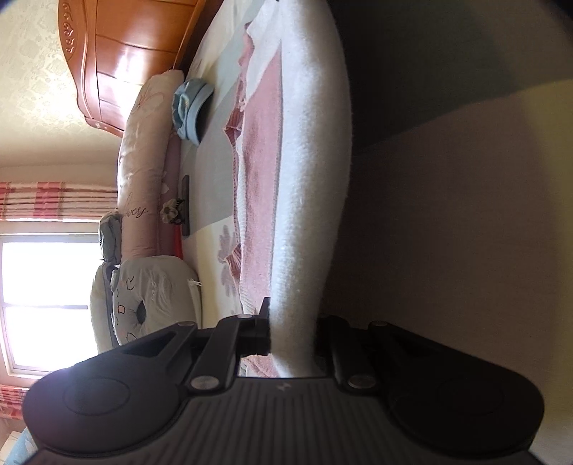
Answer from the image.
(1) Of the dark remote at <184, 204> and the spot at pixel <419, 225>, which is a longer way from the camera?
Solution: the dark remote at <184, 204>
(2) Of the spot at pixel <194, 27> and the spot at pixel <75, 343>, which is a longer way from the camera?
Solution: the spot at pixel <75, 343>
(3) Of the long pink bolster at <143, 171> and the spot at pixel <215, 45>, which is a longer way from the camera?
Solution: the long pink bolster at <143, 171>
(4) Of the spot at pixel <66, 292> and the wooden headboard at <133, 47>, which is a longer way from the camera?
Solution: the spot at pixel <66, 292>
